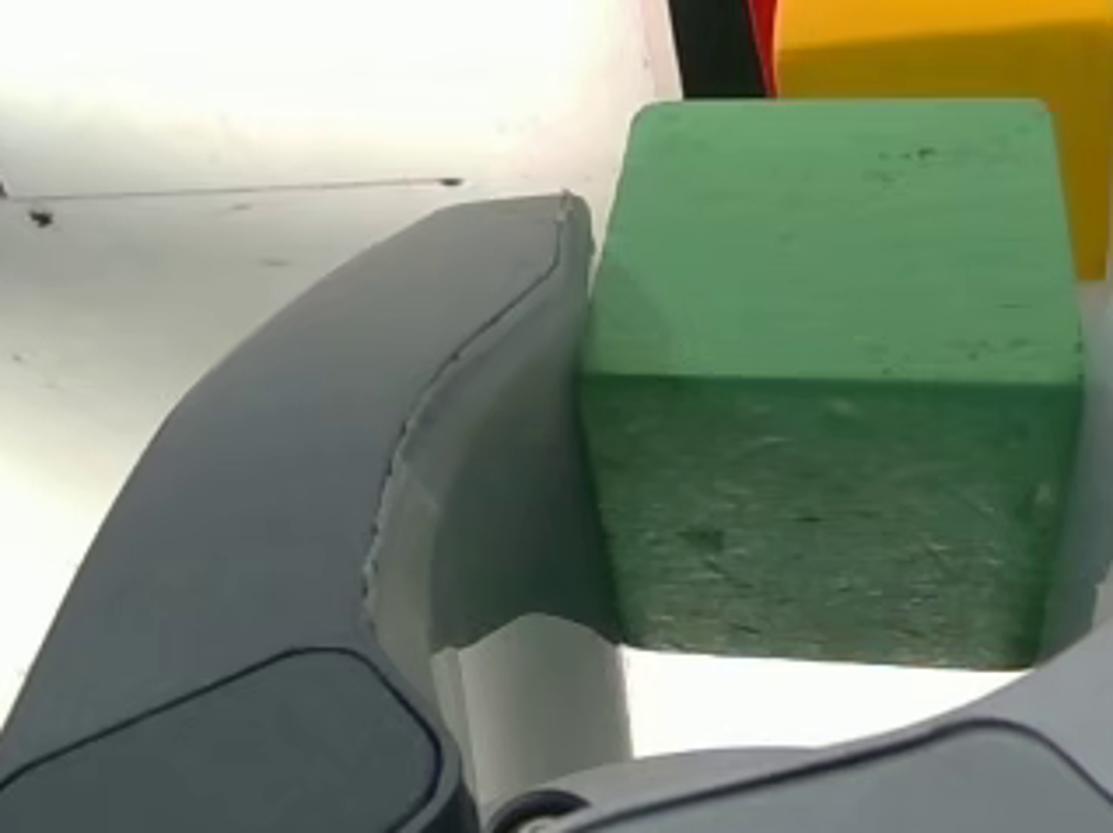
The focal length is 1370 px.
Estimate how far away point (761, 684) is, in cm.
36.3
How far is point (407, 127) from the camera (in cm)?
28.2
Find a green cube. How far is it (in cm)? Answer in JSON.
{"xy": [831, 369], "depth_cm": 10.1}
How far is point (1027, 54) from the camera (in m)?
0.159
